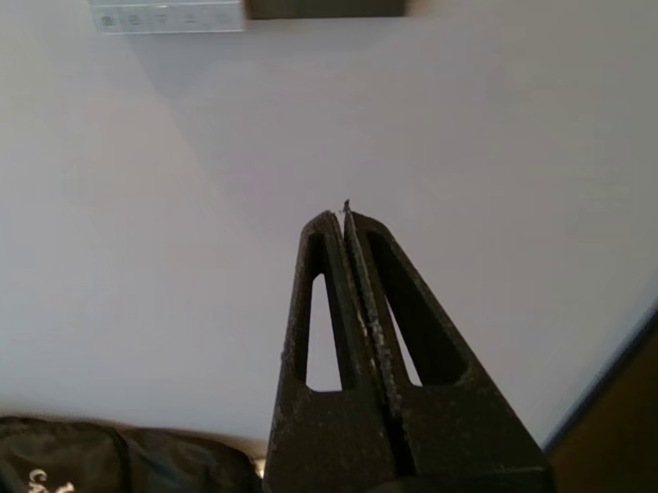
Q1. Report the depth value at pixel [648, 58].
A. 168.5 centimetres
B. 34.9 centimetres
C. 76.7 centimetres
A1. B

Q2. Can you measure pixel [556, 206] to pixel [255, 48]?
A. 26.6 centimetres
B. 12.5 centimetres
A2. A

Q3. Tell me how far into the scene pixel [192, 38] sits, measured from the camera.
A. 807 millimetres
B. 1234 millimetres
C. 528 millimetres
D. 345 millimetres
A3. D

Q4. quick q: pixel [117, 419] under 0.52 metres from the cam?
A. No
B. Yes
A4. A

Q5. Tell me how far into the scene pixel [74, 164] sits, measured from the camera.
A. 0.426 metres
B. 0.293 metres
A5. A

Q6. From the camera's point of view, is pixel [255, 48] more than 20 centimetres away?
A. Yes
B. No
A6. A

